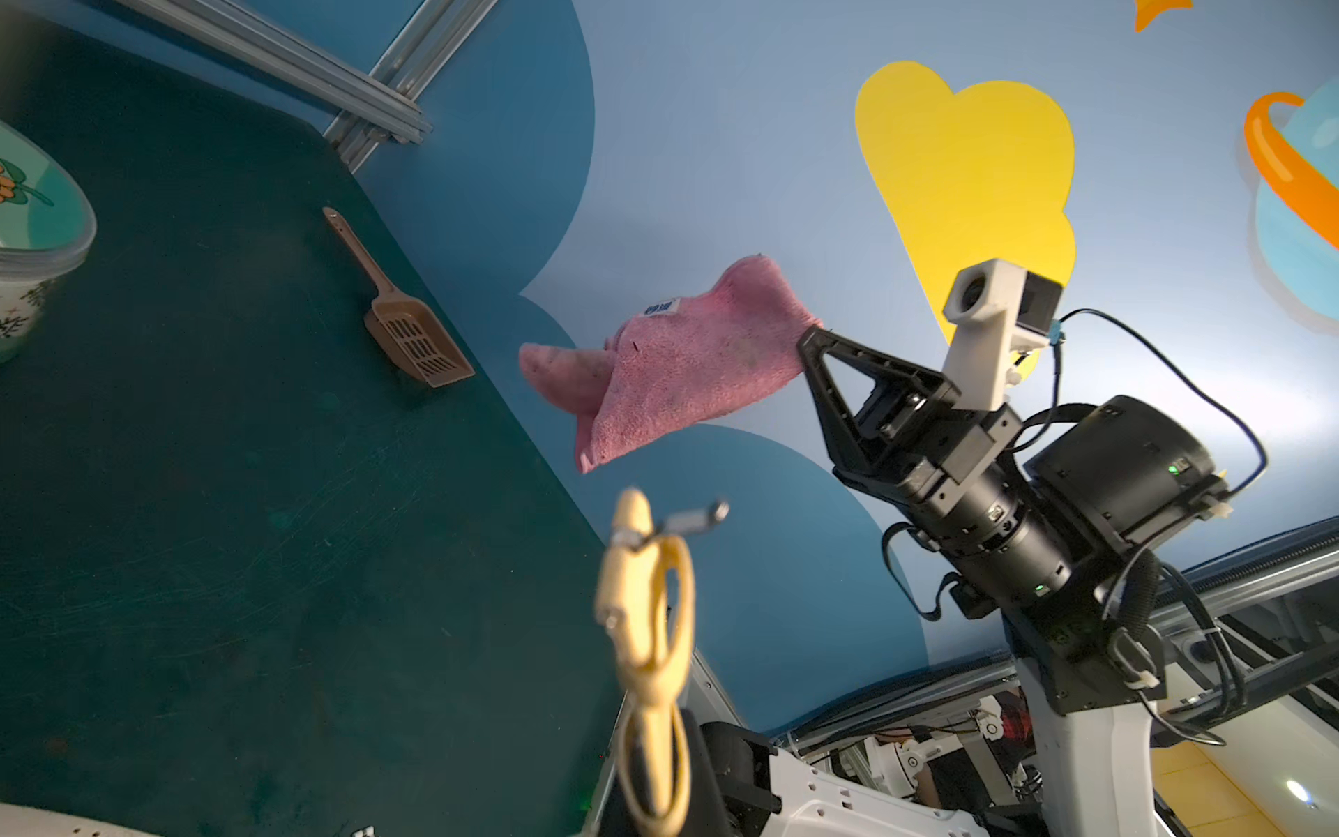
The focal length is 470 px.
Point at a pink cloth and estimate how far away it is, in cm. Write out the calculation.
Pixel: (674, 363)
Edge pixels: (559, 407), (803, 305)
Apparent size = sqrt((803 - 559)^2 + (407 - 305)^2) = 264 px
Physical size ≈ 16.4 cm
Distance from the camera = focal length * physical size / apparent size = 470 * 16.4 / 264 = 29.2 cm
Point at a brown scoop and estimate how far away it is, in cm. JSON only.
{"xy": [415, 343], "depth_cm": 48.5}
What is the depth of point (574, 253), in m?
0.594
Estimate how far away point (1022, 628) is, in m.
0.291
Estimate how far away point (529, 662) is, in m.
0.440
